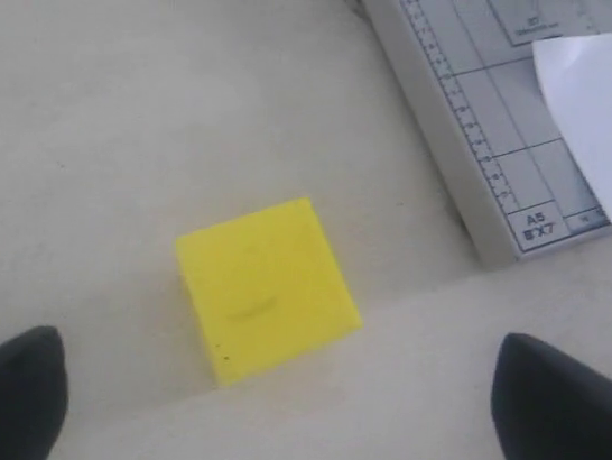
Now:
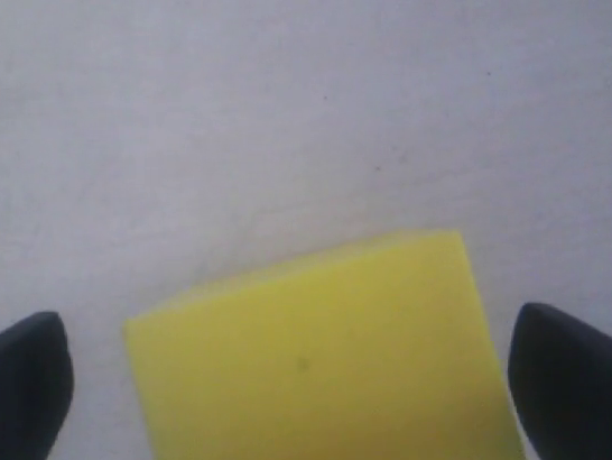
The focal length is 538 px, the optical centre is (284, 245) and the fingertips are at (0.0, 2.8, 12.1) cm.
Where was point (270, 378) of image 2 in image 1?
[237, 256]
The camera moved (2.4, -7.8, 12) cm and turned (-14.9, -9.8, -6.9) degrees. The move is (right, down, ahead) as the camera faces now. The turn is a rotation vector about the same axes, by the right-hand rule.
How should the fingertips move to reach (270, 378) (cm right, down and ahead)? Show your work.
Match in image 1: (237, 256)
Lens distortion: small
Without the rotation = (237, 256) rotated by (14.9, 9.8, 6.9) degrees = (337, 113)
Disparity in y = 113 - 378 = -265 px
Pixels from centre = 113 - 245 = -132 px
Depth = (focal length × move down - pixels from centre × move ahead) / disparity = (538 × (-7.8) - (-132) × 12) / (-265) = (-4196.4 - (-1584)) / (-265) = -2612.4 / (-265) = 9.9 cm
Right of the camera = (x - centre x) × depth / focal length = (270 - 284) × 9.9 / 538 = -0.3 cm
Down from the camera = (y - centre y) × depth / focal length = (378 - 245) × 9.9 / 538 = 2.4 cm
From the fingertips = (right, down, depth) - fingertips = (-0.3, 2.4, 9.9) - (0.0, 2.8, 12.1) = (-0.3, -0.4, -2.2) cm
Between the fingers? maybe
